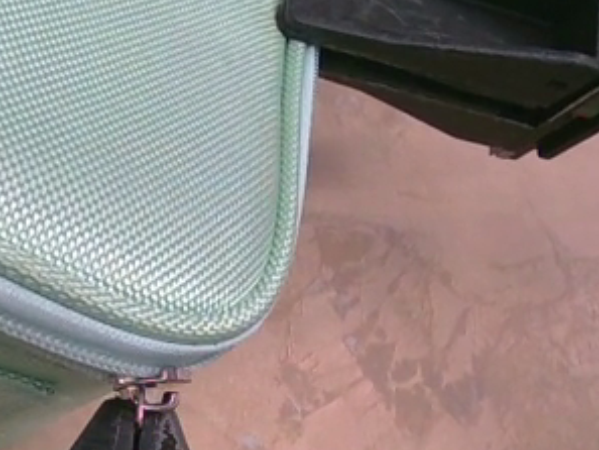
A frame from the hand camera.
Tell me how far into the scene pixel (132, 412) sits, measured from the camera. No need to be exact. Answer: About 132 millimeters.
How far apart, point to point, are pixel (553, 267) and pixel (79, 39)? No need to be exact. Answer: About 396 millimeters.
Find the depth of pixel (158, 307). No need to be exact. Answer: About 121 millimeters.
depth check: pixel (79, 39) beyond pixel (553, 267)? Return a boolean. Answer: False
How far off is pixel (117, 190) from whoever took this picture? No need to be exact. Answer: About 128 millimeters.
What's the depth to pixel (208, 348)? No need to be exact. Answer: About 129 millimeters.
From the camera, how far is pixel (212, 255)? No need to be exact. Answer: About 137 millimeters.
